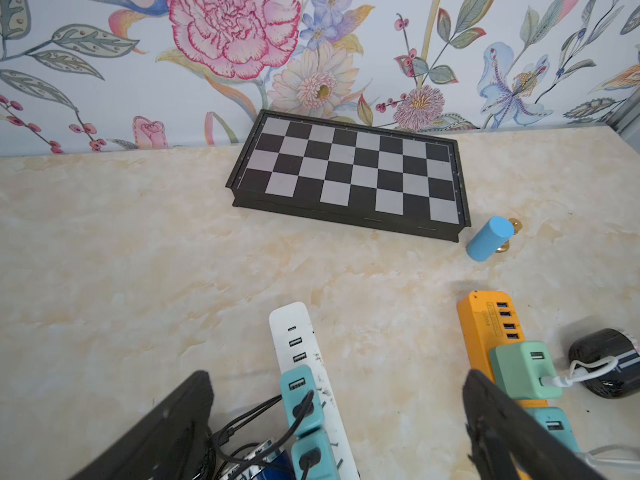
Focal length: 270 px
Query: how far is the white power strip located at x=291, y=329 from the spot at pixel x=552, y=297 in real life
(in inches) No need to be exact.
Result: 13 in
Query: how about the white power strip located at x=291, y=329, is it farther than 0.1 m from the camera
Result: Yes
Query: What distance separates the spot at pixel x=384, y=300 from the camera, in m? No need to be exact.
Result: 0.32 m
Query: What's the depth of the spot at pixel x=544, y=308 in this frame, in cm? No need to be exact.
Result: 31 cm
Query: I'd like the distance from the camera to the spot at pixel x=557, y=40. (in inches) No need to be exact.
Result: 15 in
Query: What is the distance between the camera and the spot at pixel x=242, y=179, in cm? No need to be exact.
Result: 36 cm
